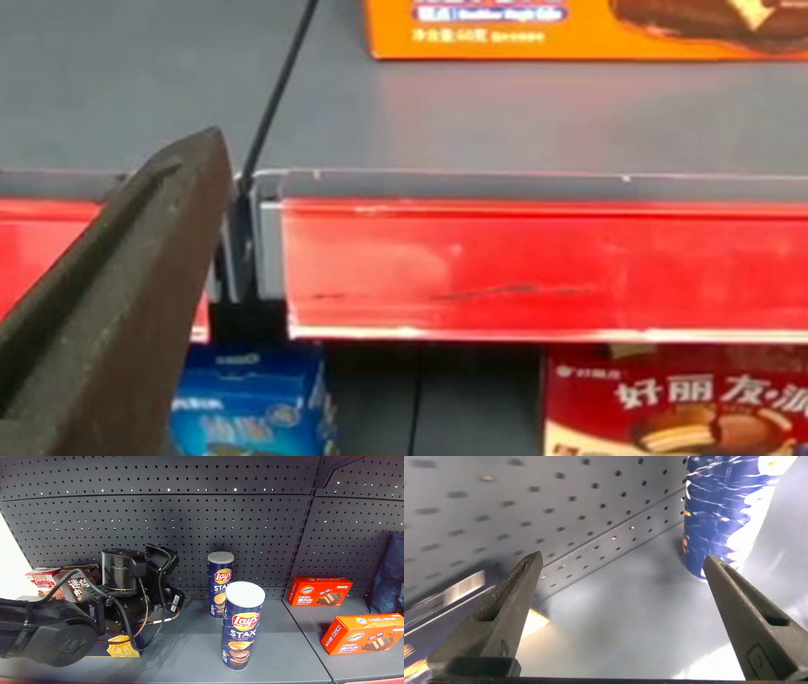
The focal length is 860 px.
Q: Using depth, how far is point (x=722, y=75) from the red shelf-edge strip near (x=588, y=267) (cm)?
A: Around 8.4 centimeters.
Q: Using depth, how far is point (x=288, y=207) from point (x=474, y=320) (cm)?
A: Around 6.1 centimeters.
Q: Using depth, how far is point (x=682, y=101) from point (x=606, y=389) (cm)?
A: Around 32.0 centimeters.
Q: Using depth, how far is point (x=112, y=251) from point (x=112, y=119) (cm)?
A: Around 19.2 centimeters.
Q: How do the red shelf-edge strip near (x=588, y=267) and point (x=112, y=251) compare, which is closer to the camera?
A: Point (x=112, y=251), I think.
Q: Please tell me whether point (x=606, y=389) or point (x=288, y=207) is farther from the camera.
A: Point (x=606, y=389) lies farther out.
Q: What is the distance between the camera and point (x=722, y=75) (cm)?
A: Its depth is about 26.4 centimeters.
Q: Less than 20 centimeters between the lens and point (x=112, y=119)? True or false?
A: False.
